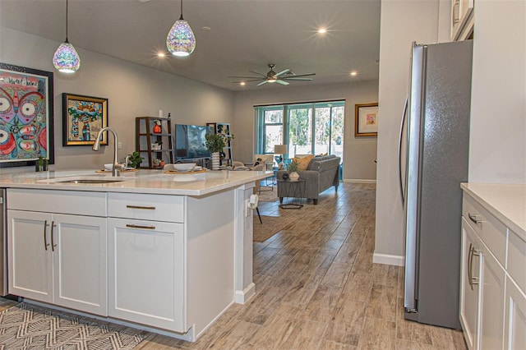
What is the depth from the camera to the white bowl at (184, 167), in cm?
294.5
